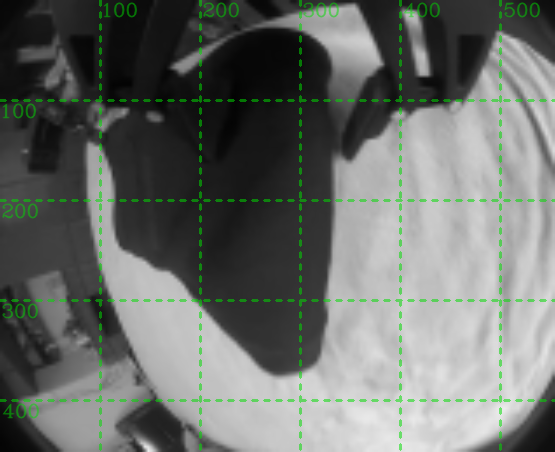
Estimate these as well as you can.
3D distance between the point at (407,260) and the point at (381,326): 55 millimeters.
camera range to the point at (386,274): 119 millimeters.
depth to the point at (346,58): 110 millimeters.
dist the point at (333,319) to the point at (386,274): 57 millimeters.
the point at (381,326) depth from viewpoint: 126 millimeters.
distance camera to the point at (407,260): 111 millimeters.
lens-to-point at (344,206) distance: 127 millimeters.
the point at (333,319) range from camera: 147 millimeters.
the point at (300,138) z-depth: 105 millimeters.
